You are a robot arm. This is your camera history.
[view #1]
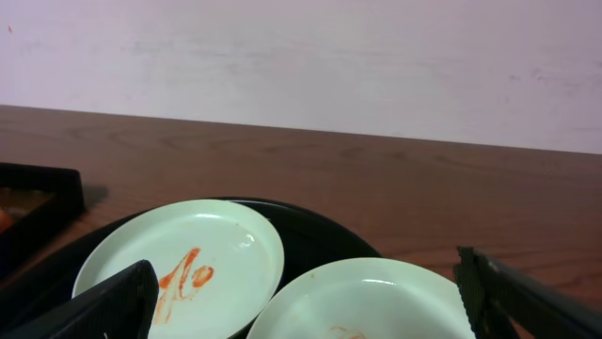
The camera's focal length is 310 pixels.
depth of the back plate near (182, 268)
It's 30.1 centimetres away.
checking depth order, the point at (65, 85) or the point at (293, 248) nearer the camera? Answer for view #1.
Should be the point at (293, 248).
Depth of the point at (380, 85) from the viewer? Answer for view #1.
That's 56.7 centimetres.
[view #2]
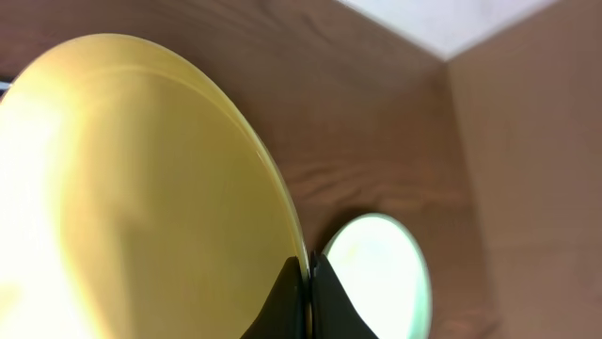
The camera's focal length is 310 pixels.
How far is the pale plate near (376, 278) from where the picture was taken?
Around 39.5 centimetres.
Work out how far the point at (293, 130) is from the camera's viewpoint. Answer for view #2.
The point at (293, 130) sits about 38.7 centimetres away.
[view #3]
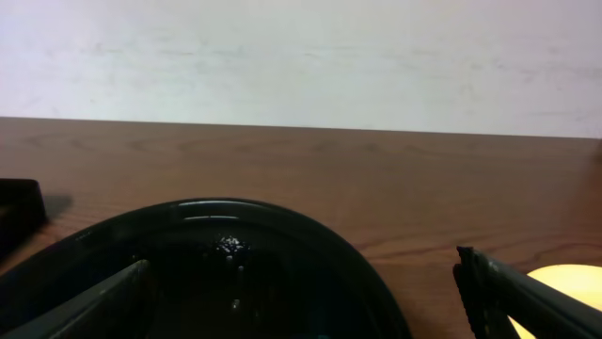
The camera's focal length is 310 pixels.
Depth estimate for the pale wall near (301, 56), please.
55.7 centimetres.
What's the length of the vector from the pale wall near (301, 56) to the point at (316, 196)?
Best guess: 27.7 centimetres.
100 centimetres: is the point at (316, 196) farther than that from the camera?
no
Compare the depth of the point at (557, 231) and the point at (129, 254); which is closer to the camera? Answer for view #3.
The point at (129, 254) is closer.
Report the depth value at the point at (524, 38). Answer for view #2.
About 57.1 centimetres.
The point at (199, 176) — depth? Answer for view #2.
Approximately 13.0 centimetres.
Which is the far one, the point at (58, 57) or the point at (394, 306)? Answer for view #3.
The point at (58, 57) is further.
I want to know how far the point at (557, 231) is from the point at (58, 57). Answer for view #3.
It's about 84.5 centimetres.
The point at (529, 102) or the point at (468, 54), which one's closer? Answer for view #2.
The point at (529, 102) is nearer the lens.
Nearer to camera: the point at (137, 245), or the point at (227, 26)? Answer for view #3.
It looks like the point at (137, 245) is nearer.
